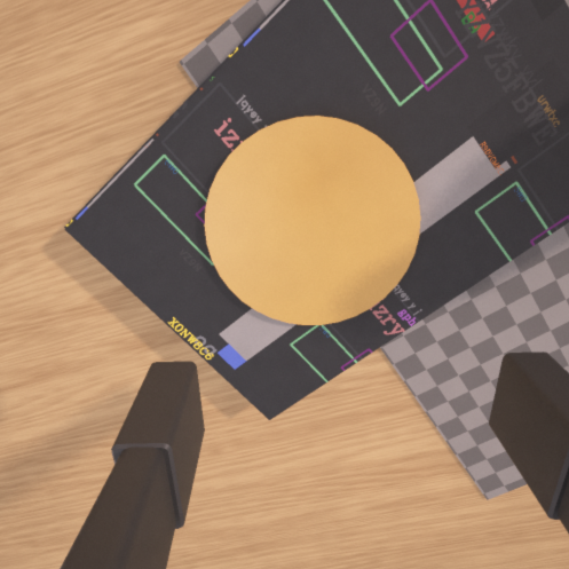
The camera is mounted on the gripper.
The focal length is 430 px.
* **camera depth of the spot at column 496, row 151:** 16.1 centimetres
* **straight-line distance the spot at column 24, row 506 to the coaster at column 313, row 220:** 27.6 centimetres
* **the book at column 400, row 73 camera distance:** 15.2 centimetres
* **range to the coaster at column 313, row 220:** 17.1 centimetres
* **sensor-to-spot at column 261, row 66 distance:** 15.3 centimetres
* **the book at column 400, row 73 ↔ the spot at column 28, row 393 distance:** 25.0 centimetres
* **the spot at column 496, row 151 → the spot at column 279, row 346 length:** 12.0 centimetres
